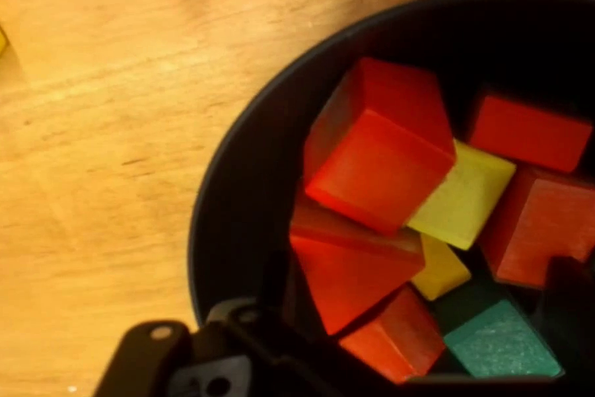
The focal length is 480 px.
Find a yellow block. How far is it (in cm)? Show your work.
Pixel: (452, 215)
Endpoints: (437, 239), (486, 153)
Size in pixels = √((486 − 437)² + (239 − 153)²) = 99 px
Real size ≈ 3.2 cm
Depth = focal length × real size ÷ size in pixels = 480 × 3.2 ÷ 99 = 15.5 cm
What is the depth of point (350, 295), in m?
0.16
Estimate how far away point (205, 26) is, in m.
0.18
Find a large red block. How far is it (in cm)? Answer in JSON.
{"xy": [379, 145], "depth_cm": 13.6}
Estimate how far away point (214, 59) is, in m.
0.18
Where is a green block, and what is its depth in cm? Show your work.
Pixel: (493, 341)
Endpoints: (461, 363), (525, 317)
Size in pixels = √((525 − 461)² + (363 − 317)²) = 79 px
Real size ≈ 3.0 cm
Depth = focal length × real size ÷ size in pixels = 480 × 3.0 ÷ 79 = 18.2 cm
